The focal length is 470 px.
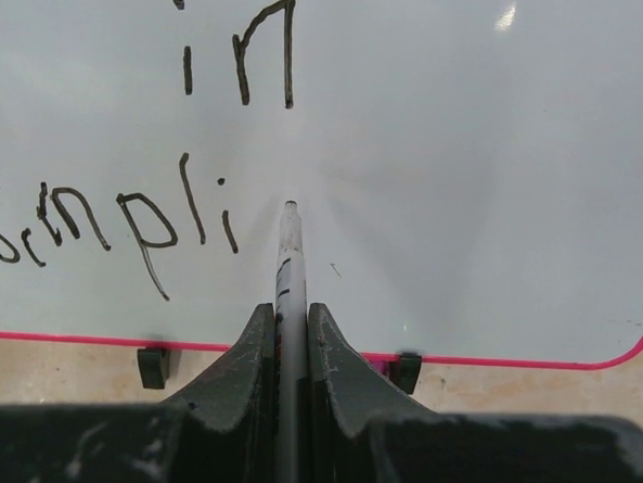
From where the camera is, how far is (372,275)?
0.24 metres

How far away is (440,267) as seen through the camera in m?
0.24

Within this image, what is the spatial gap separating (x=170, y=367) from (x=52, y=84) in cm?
18.0

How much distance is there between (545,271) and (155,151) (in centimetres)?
19.9

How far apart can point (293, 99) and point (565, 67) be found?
10.3 cm

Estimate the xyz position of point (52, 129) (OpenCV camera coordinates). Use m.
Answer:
(-0.111, -0.046, 0.189)

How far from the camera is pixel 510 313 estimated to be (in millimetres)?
262

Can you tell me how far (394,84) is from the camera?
18.0cm

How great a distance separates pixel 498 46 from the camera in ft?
0.56

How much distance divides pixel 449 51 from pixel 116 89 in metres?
0.13

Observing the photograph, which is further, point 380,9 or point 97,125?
point 97,125

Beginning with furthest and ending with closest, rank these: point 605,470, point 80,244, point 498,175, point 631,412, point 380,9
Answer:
1. point 631,412
2. point 80,244
3. point 498,175
4. point 380,9
5. point 605,470

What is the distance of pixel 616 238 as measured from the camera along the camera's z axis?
0.23 metres

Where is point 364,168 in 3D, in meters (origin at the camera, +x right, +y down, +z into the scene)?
(0.019, -0.031, 0.203)

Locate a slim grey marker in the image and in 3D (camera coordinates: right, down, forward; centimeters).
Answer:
(288,257), at (-1.1, 0.6, 16.2)

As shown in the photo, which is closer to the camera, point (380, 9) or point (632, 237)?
point (380, 9)

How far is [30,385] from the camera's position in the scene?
0.29m

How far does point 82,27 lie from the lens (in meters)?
0.16
